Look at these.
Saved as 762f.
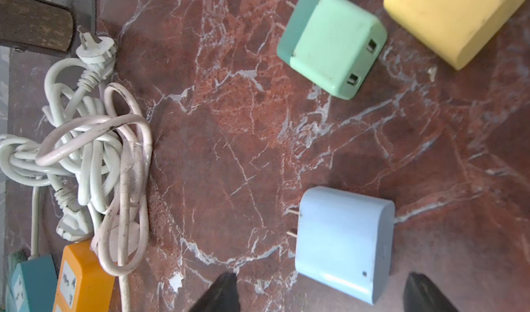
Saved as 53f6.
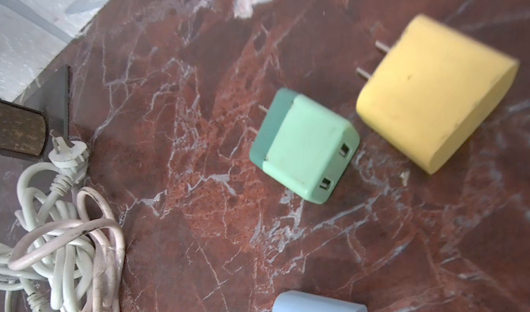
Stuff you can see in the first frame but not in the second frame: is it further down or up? down
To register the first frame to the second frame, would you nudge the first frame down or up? down
